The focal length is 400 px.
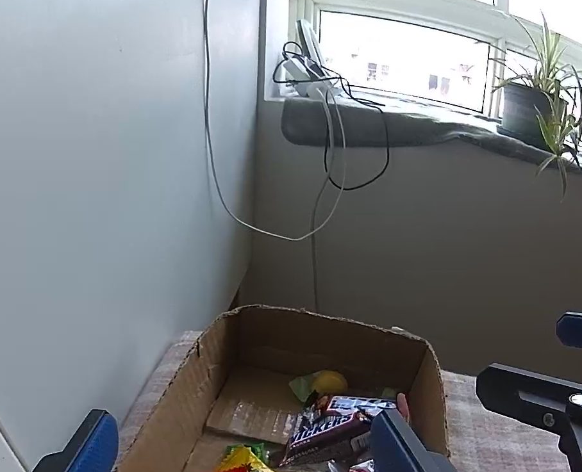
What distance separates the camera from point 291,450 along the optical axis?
218 mm

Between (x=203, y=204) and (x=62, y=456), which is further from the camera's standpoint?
(x=203, y=204)

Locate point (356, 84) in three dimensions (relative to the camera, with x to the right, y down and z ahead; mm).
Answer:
(250, -567, 1377)

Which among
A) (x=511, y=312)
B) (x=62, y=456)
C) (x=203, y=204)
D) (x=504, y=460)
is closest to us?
(x=62, y=456)

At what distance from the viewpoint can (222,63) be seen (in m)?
0.45

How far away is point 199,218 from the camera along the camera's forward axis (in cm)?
43.5

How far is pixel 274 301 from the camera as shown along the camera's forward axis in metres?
0.80

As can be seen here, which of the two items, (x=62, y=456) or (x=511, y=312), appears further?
(x=511, y=312)

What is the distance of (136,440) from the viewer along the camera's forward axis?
18.0 centimetres

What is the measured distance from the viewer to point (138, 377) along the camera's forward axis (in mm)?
301

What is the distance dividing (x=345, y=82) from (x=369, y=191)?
0.22m

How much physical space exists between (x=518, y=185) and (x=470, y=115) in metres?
0.76

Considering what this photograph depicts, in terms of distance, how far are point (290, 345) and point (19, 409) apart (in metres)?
0.22

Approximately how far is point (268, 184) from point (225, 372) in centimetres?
46.0

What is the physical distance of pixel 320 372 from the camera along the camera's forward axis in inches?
12.34

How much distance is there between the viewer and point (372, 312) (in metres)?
0.77

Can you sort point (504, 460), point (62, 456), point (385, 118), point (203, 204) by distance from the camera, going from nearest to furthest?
1. point (62, 456)
2. point (504, 460)
3. point (203, 204)
4. point (385, 118)

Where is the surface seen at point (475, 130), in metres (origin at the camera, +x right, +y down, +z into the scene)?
(0.330, -0.199, 0.636)

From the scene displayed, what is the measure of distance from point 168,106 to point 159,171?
0.06 m

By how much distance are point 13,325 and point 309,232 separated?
1.998ft

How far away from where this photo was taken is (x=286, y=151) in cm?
68.9

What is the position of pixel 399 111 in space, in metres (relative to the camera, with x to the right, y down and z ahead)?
(0.192, -0.224, 0.654)
